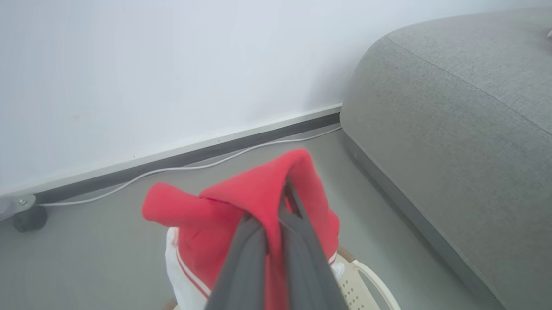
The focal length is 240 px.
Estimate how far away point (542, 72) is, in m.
0.325
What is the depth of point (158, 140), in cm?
61.6
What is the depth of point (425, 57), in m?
0.407
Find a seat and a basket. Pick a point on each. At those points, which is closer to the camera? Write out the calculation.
Seat: pixel (481, 124), depth ≈ 33.2 cm
Basket: pixel (357, 292), depth ≈ 37.3 cm
Compare the depths: 33.2 < 37.3
Closer: seat
